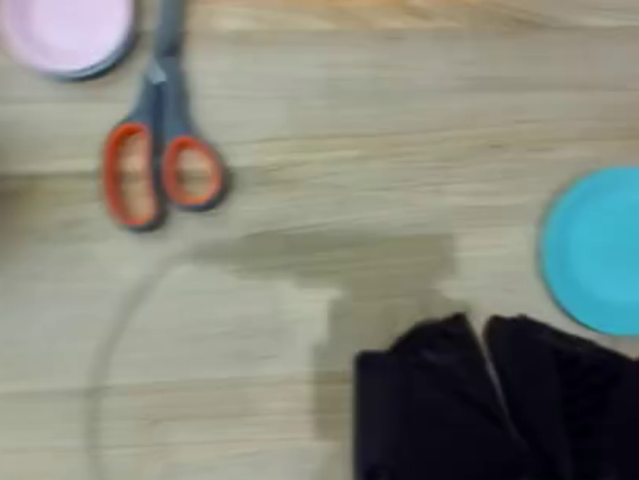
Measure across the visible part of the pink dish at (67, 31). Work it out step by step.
True size ~ 8.0 cm
Edge pixels: (3, 40), (134, 40)
Apparent size = 134 - 3 = 131 px
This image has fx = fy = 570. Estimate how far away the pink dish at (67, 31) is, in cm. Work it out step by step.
Depth = focal length * true size / apparent size = 570 * 8.0 / 131 = 34.8 cm
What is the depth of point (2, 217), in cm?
36.7
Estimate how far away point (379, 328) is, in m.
0.379
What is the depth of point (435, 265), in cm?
38.3
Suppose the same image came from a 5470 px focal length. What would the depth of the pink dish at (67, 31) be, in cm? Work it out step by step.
Depth = focal length * true size / apparent size = 5470 * 8.0 / 131 = 334.0 cm
